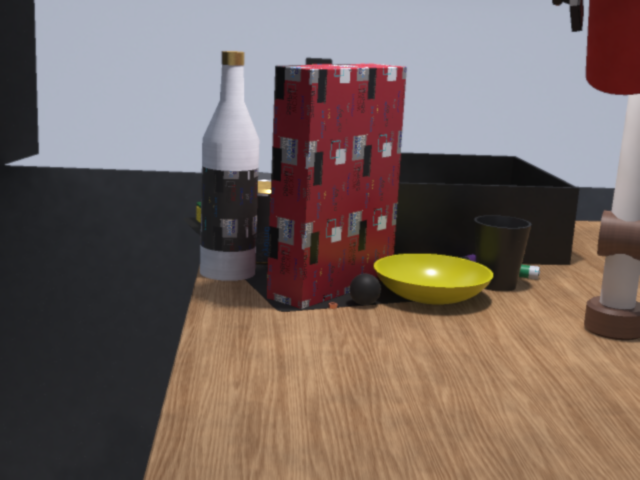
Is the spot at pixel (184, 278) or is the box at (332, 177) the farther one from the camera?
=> The spot at pixel (184, 278), I'd say.
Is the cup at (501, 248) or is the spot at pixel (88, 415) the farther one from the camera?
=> The spot at pixel (88, 415), I'd say.
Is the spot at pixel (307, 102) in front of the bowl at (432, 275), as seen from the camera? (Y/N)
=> Y.
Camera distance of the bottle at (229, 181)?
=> 117.8 centimetres, roughly.
